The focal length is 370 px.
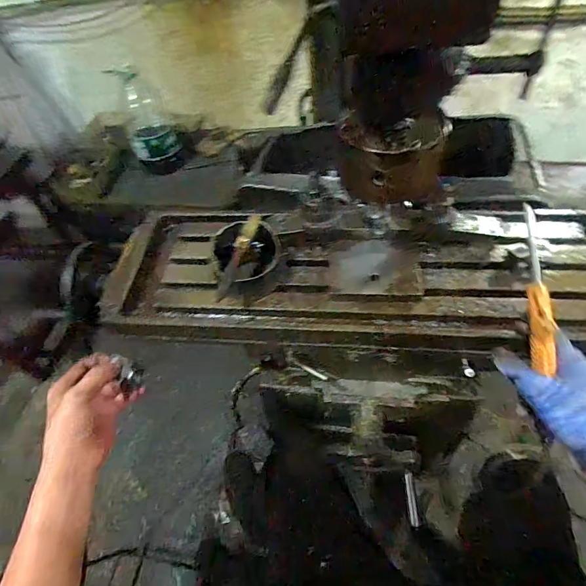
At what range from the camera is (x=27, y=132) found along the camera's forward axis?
1.730 meters

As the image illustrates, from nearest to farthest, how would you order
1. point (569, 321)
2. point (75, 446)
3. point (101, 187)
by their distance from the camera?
point (75, 446)
point (569, 321)
point (101, 187)

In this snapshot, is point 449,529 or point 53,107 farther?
point 53,107

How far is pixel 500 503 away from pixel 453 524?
7.6 cm

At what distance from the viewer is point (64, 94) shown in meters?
1.851

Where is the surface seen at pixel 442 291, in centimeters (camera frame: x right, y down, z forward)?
(21.1, -0.2, 52.2)

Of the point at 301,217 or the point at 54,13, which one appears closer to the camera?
the point at 301,217

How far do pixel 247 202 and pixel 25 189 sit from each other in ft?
4.054

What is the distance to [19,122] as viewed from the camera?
5.567 ft

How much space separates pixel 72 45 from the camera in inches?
72.13

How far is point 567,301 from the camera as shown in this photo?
0.520 m

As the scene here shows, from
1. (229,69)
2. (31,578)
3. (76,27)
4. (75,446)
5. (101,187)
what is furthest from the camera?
(76,27)

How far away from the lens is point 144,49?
4.158ft

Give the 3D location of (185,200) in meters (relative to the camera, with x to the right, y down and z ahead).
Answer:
(-0.483, -0.416, 1.660)

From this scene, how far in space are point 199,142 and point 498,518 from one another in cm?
153.1

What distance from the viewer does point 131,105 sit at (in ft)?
4.343

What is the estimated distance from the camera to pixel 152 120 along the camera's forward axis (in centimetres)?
137.1

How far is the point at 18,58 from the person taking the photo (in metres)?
1.709

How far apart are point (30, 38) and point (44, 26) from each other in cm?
8.7

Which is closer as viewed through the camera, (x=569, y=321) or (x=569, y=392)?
(x=569, y=392)

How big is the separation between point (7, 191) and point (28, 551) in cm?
153.9

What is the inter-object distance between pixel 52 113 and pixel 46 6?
0.465 meters

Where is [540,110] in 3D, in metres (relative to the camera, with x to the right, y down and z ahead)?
(1.055, -0.778, 1.580)
